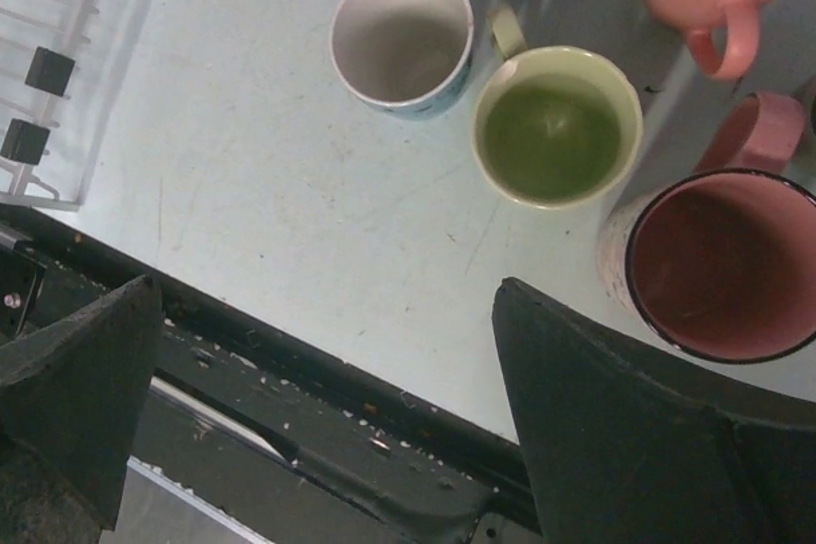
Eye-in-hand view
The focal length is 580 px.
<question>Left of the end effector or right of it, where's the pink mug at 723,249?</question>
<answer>right</answer>
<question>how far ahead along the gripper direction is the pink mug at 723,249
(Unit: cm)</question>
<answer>12.6</answer>
